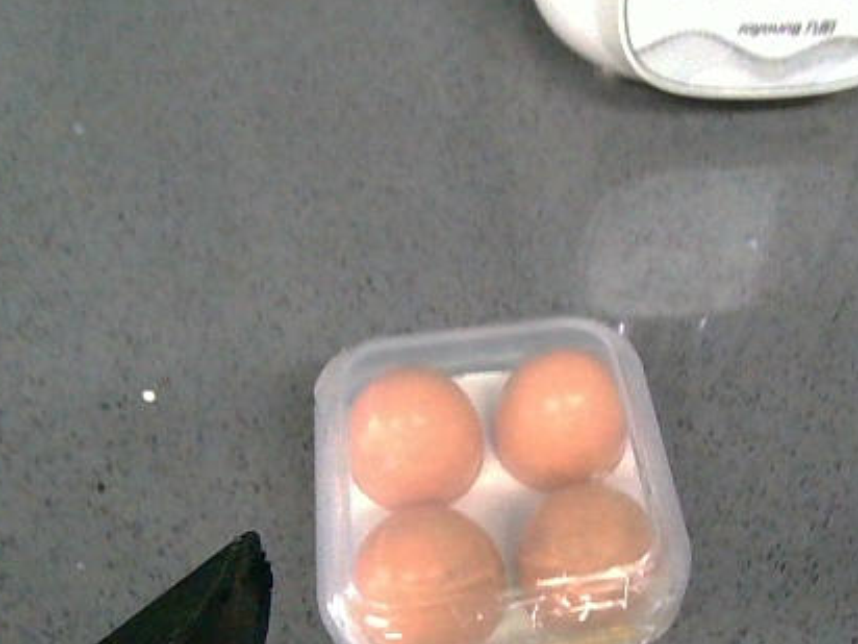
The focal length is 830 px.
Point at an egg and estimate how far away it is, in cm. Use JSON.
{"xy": [417, 438], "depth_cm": 23.5}
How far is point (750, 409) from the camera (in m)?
0.320
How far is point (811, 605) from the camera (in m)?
0.277
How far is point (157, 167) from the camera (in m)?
0.374
